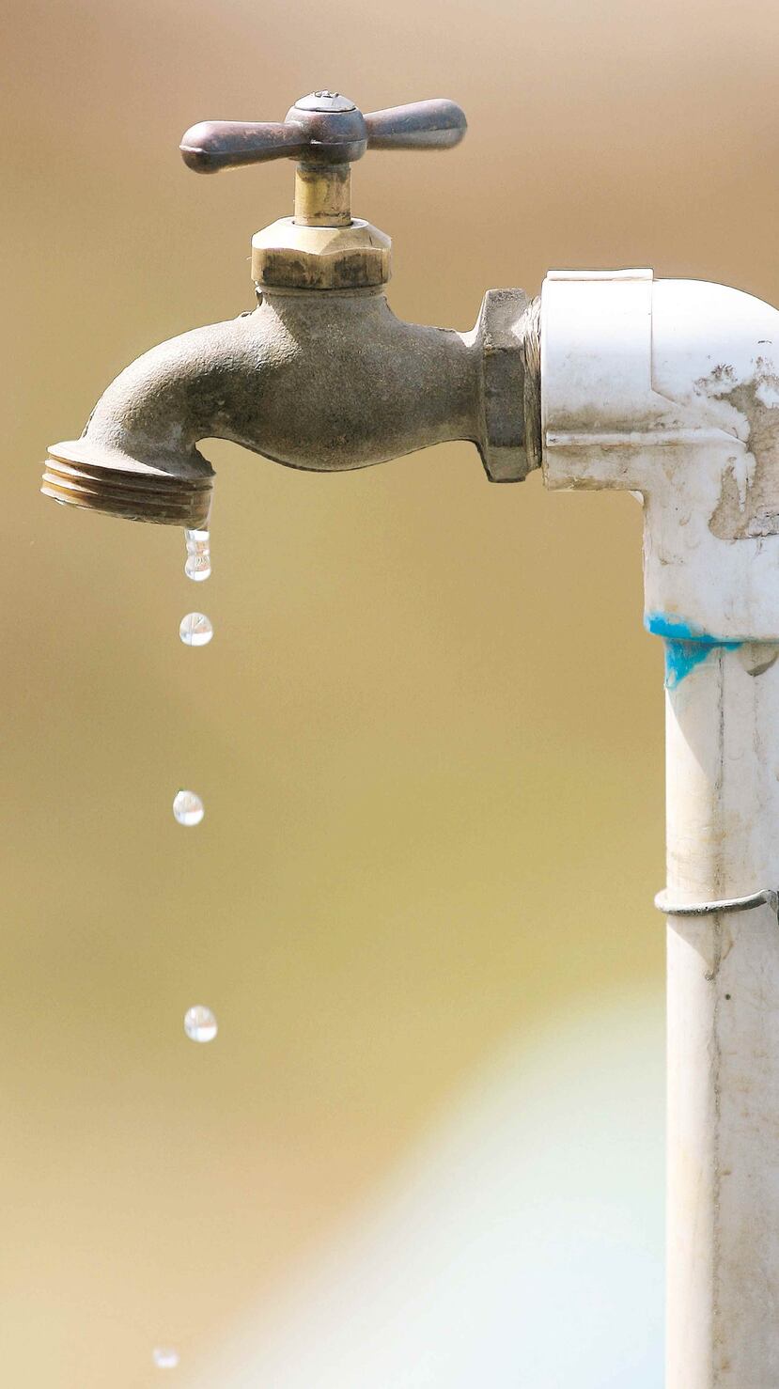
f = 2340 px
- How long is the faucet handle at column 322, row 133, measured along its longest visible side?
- End to end, the faucet handle at column 322, row 133 spans about 4.6 cm.
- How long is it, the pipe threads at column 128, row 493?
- Measured along its longest side, the pipe threads at column 128, row 493 is about 2.7 cm.
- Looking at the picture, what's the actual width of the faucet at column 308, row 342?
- The breadth of the faucet at column 308, row 342 is about 7.4 cm.
